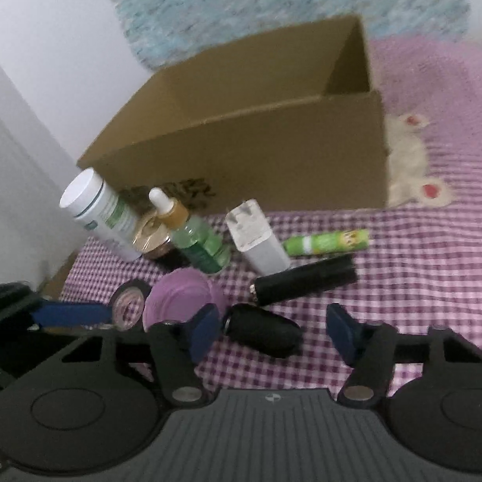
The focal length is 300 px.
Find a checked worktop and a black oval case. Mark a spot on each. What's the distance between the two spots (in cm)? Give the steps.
Checked worktop: at (452, 285), depth ≈ 17.8 cm
Black oval case: at (263, 330), depth ≈ 19.3 cm
Difference across the image ≈ 13.6 cm
Depth difference = 19.3 − 17.8 = 1.5 cm
Straight-line distance = √(difference across the image² + depth difference²) = √(13.6² + 1.5²) = 13.7 cm
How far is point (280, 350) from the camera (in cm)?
18.6
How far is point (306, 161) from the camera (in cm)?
20.7
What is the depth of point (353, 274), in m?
0.194
